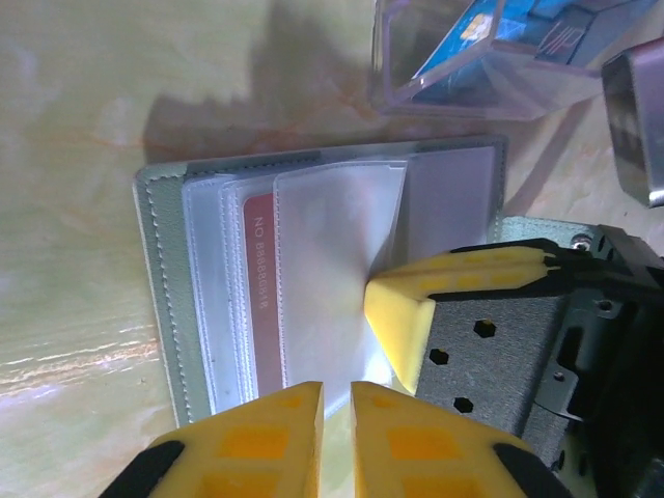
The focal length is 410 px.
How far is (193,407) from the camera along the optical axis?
0.135 m

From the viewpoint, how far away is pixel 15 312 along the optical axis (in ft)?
0.328

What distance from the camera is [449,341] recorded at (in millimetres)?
122

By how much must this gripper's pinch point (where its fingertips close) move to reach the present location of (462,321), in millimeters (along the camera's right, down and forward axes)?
(37, -9, 23)

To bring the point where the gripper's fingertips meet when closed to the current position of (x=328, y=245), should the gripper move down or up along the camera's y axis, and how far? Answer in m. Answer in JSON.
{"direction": "up", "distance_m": 0.031}

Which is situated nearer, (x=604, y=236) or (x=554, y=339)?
(x=554, y=339)

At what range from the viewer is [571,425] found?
12.1 centimetres

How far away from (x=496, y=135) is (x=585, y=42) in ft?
0.157

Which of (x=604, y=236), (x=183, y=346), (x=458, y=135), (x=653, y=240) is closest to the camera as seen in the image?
(x=183, y=346)

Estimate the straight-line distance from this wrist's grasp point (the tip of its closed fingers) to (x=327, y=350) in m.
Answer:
0.055

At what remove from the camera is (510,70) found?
0.421 ft

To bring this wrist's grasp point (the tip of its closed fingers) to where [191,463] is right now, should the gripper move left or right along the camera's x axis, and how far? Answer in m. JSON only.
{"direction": "left", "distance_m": 0.022}

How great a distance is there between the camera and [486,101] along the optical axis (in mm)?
162

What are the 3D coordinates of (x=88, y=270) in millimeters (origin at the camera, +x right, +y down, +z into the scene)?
(-64, 6, 107)

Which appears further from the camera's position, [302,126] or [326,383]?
[326,383]

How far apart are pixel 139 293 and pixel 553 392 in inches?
4.82

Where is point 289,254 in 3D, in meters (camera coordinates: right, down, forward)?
(-0.013, 0.002, 0.128)

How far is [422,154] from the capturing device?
6.18 inches

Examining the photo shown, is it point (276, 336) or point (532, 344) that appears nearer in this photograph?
point (532, 344)

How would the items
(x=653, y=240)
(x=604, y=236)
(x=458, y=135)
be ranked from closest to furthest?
(x=604, y=236), (x=458, y=135), (x=653, y=240)

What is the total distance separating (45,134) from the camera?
0.094m

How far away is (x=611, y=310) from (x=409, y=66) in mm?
103

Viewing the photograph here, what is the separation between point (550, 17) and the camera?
132 mm

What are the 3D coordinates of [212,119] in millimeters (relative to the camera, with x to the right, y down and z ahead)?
(-34, -36, 115)

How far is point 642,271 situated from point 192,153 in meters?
0.133

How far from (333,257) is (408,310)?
0.031 metres

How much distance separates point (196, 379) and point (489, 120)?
0.528ft
